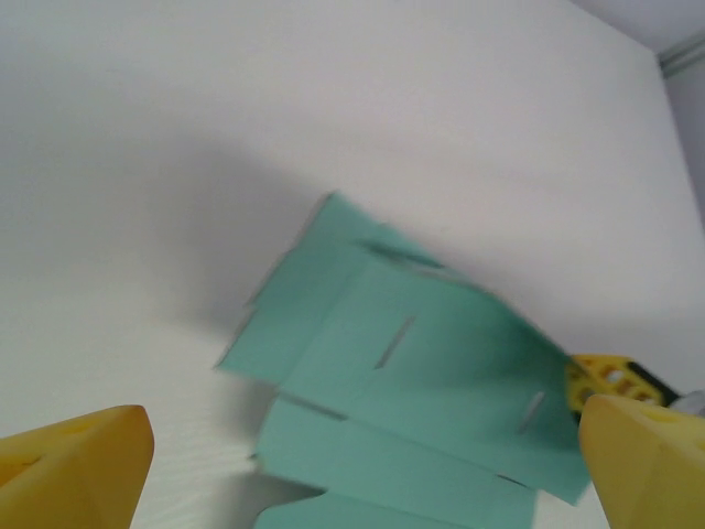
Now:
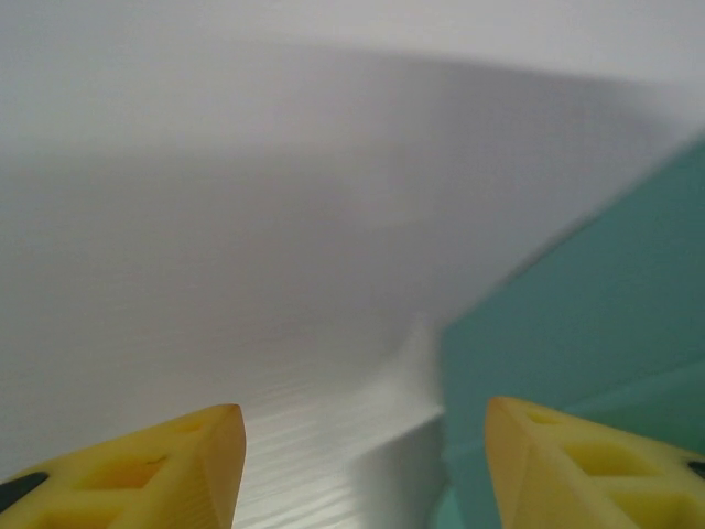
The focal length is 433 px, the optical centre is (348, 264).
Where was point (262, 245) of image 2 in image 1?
[190, 287]
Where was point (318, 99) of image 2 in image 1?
[243, 201]
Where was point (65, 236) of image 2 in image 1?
[68, 266]
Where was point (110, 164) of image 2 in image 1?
[103, 227]
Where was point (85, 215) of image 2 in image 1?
[82, 255]
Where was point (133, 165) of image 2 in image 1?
[117, 229]
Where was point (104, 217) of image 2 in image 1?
[93, 258]
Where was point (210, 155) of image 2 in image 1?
[166, 229]
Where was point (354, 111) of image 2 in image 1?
[266, 211]
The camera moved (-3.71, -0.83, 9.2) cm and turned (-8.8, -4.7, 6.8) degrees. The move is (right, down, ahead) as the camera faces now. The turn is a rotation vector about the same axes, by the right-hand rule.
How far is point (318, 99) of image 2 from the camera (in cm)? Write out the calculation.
In image 1: (243, 201)
Lens distortion: small
Corrected for the turn = (243, 201) rotated by (8.8, 4.7, -6.8) degrees = (266, 144)
Parallax in x = 266 - 318 = -52 px
Pixels from centre = 266 - 348 = -82 px
Depth = (focal length * move right - pixels from centre * move ahead) / parallax = (433 * (-3.71) - (-82) * 9.2) / (-52) = (-1606.43 - (-754.4)) / (-52) = -852.03 / (-52) = 16.4 cm
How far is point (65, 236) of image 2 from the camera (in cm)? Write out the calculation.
In image 1: (68, 266)
Lens distortion: small
Corrected for the turn = (68, 266) rotated by (8.8, 4.7, -6.8) degrees = (113, 231)
Parallax in x = 113 - 65 = 48 px
Pixels from centre = 113 - 348 = -235 px
Depth = (focal length * move right - pixels from centre * move ahead) / parallax = (433 * (-3.71) - (-235) * 9.2) / 48 = (-1606.43 - (-2162)) / 48 = 555.57 / 48 = 11.6 cm
